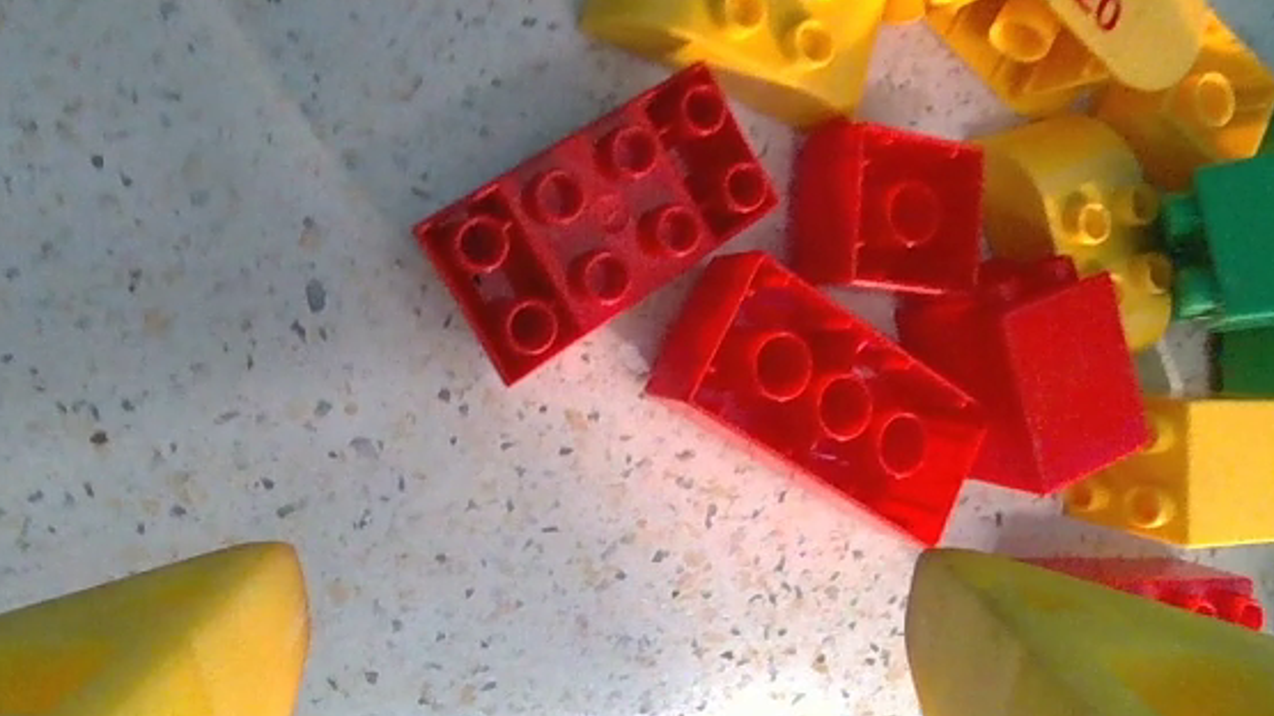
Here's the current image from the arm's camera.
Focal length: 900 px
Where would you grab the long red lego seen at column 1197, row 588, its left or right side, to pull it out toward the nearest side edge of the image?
right

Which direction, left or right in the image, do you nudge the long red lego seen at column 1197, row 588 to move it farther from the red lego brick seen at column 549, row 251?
right

